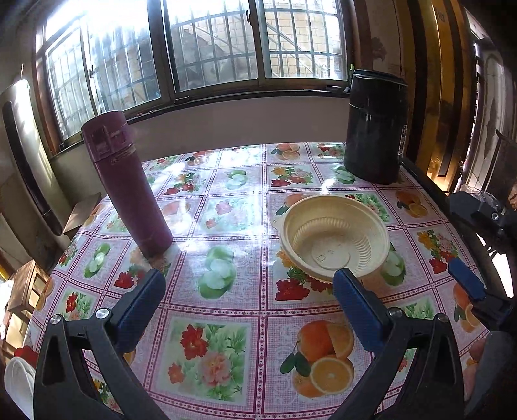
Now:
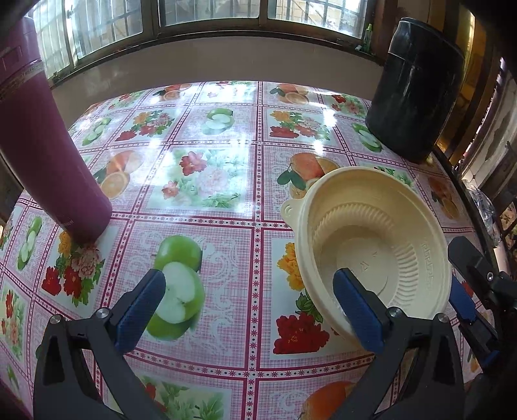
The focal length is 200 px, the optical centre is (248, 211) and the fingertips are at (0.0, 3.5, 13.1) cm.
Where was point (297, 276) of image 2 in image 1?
[287, 260]
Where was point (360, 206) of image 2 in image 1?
[325, 219]
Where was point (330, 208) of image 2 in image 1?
[303, 222]
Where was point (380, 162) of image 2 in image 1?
[351, 191]
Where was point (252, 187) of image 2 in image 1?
[261, 218]
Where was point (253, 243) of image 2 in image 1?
[262, 246]
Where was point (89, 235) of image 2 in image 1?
[159, 249]
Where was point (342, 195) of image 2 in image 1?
[311, 214]
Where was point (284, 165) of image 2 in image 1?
[280, 204]
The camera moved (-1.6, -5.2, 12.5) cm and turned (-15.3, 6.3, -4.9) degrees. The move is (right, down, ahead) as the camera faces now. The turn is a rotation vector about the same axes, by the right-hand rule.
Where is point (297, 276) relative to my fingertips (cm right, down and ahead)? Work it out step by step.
Same point in image 1: (287, 260)
Lens distortion: small
Without the rotation = (287, 260) rotated by (15.3, -6.3, 4.9) degrees = (262, 207)
Parallax in y = 207 - 276 = -69 px
Pixels from centre = 207 - 211 = -4 px
Depth = (focal length · move down - pixels from centre · move ahead) / parallax = (200 · (-5.2) - (-4) · 12.5) / (-69) = (-1040 - (-50)) / (-69) = -990 / (-69) = 14.3 cm
Right of the camera ≈ 3.7 cm
Down from the camera ≈ 4.9 cm
Offset = (right, down, depth) - fingertips = (3.7, 4.9, 14.3) - (0.0, 3.5, 13.1) = (3.7, 1.4, 1.2) cm
Between the fingers? maybe
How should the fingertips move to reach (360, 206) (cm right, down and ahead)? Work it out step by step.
Same point in image 1: (325, 219)
Lens distortion: too large to triangulate
Estimated depth ≈ 16.1 cm
Right of the camera ≈ 10.2 cm
Down from the camera ≈ -0.5 cm
Offset = (right, down, depth) - fingertips = (10.2, -0.5, 16.1) - (0.0, 3.5, 13.1) = (10.2, -4.0, 3.0) cm
Between the fingers? no
